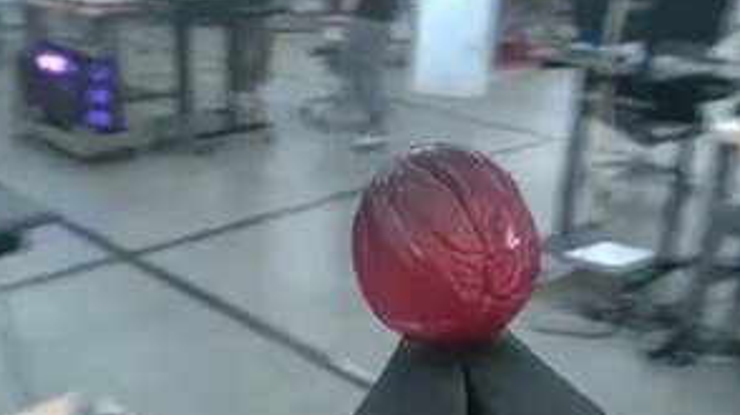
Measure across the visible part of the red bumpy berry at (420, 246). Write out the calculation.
Physical size ≈ 2.3 cm
Edge pixels: (351, 246), (539, 246)
Size in pixels = 539 - 351 = 188 px
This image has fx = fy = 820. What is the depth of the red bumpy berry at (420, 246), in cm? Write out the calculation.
Distance = focal length · physical size / size in pixels = 820 · 2.3 / 188 = 10.0 cm
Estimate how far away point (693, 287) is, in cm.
312.9
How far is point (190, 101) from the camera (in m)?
5.602
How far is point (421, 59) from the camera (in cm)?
586.8
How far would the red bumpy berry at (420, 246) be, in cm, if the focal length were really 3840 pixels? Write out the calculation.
Distance = focal length · physical size / size in pixels = 3840 · 2.3 / 188 = 47.0 cm
